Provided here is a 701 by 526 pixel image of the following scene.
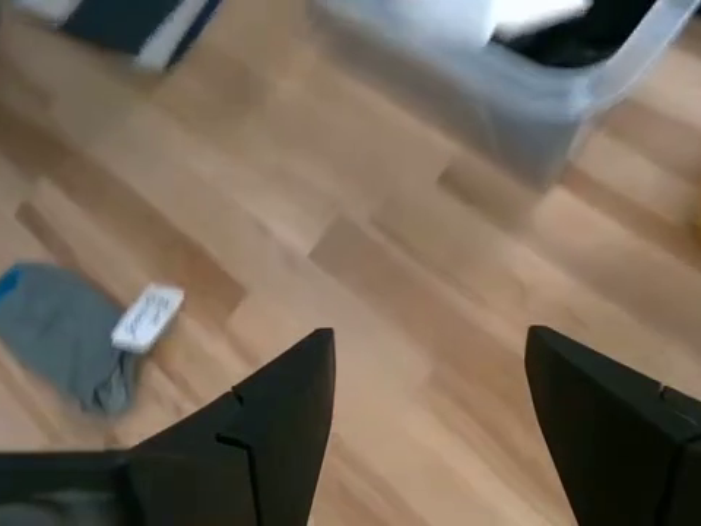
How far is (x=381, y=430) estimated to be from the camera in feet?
0.988

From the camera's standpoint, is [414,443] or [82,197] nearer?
[414,443]

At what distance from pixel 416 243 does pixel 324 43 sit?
7.09 inches

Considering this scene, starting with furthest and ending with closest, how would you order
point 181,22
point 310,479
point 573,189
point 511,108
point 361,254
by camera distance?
point 181,22
point 361,254
point 573,189
point 511,108
point 310,479

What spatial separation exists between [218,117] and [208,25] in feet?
0.296

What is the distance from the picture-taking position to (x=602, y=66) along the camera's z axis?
0.151 metres

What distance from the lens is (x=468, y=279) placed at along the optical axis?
302 millimetres

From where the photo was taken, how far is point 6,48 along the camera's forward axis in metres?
0.490

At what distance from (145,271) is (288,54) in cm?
20.4

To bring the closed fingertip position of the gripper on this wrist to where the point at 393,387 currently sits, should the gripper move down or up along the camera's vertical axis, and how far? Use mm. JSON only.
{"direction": "down", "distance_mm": 62}

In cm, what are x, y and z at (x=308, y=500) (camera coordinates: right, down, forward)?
(-0.7, 4.2, 8.5)

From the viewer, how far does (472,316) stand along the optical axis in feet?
0.973

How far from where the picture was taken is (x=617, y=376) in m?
0.075

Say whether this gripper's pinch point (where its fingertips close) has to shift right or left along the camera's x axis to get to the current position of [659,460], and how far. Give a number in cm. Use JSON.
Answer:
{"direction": "right", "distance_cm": 2.0}

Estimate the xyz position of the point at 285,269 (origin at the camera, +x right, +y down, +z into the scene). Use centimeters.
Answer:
(-4.5, 0.5, 34.6)

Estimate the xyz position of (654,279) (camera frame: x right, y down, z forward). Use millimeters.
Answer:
(181, 10, 266)

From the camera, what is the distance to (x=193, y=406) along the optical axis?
0.348 metres

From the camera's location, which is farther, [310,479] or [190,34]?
[190,34]

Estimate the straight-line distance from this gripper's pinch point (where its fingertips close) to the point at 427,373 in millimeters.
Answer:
200

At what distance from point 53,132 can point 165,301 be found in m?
0.211

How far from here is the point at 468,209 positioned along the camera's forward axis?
0.311 m

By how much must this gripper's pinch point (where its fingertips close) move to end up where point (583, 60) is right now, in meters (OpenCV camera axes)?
(0.093, -0.117, 0.112)

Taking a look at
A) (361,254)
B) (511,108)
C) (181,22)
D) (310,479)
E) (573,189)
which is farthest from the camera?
(181,22)

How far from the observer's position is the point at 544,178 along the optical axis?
294 millimetres

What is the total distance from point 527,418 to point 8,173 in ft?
1.587

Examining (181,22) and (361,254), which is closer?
(361,254)

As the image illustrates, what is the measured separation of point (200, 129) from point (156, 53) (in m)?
0.071
